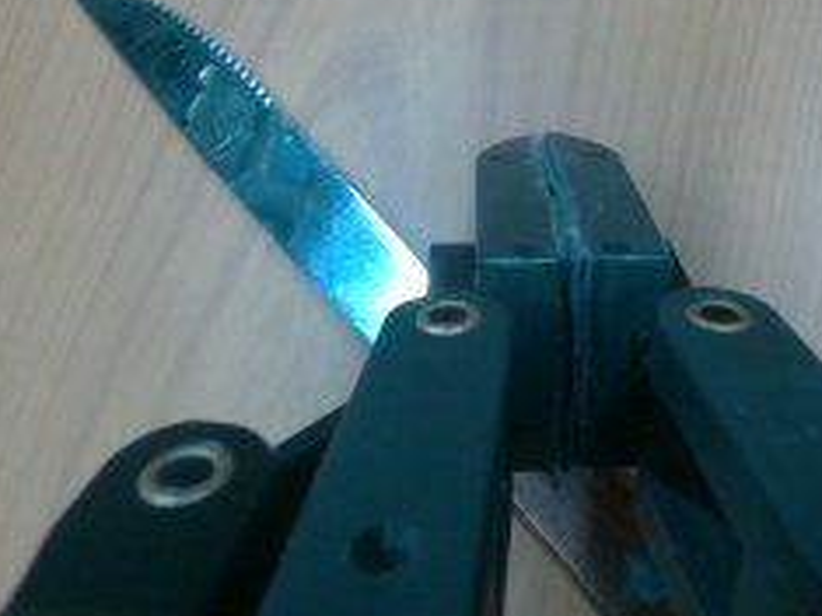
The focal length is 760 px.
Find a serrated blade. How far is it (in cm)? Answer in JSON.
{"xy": [344, 243], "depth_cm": 11.7}
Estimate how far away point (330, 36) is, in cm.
13.1
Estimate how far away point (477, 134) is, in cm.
11.9
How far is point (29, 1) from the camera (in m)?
0.15
